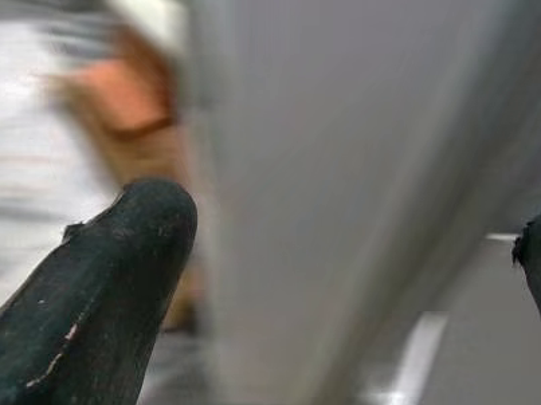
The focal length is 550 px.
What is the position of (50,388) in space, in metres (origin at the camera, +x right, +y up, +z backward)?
(-0.023, -0.020, -0.059)

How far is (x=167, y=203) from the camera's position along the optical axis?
0.094 metres

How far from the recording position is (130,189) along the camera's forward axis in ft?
0.321

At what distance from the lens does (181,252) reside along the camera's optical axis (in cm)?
9.8

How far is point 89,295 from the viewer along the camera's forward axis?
0.215ft

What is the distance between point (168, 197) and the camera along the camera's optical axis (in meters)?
0.095

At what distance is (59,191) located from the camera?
1.000m

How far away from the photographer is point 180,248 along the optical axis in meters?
0.096

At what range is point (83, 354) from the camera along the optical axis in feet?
0.209

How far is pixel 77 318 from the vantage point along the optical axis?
63 mm
